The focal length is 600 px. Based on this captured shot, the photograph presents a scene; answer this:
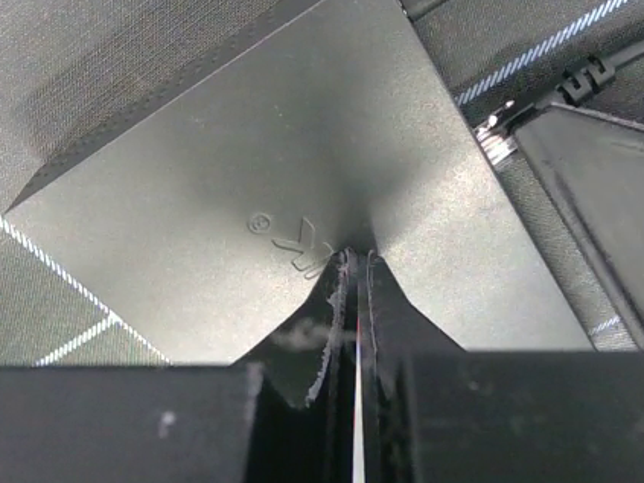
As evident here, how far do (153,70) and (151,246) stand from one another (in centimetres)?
4.3

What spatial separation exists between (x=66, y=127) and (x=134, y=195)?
2.8 centimetres

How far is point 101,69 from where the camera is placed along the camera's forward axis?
145mm

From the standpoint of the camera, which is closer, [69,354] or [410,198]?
[410,198]

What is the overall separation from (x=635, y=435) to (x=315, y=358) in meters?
0.06

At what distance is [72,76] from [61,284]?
0.06 m

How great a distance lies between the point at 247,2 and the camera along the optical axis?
13.7cm

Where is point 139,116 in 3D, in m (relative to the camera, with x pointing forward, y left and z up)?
(0.140, 0.042, 0.029)

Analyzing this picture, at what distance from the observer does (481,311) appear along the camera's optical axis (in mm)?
172

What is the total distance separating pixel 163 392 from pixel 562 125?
0.12 metres

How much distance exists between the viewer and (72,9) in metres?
0.14

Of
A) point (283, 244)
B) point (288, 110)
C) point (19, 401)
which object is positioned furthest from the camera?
point (283, 244)

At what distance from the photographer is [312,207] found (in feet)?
0.48

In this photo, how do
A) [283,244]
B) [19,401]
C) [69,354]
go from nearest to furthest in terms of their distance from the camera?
[19,401]
[283,244]
[69,354]

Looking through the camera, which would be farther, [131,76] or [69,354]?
[69,354]

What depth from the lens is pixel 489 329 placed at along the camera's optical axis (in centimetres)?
17.5

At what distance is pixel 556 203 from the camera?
0.450 feet

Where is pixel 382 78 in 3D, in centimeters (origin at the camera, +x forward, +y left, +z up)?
(12.8, -1.3, 3.6)

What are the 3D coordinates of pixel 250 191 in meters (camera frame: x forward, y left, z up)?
(0.143, 0.017, 0.012)

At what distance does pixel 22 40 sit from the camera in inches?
5.54

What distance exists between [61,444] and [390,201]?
0.12 m

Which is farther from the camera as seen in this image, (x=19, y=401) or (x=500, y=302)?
(x=500, y=302)

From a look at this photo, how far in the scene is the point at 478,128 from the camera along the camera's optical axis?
156 mm
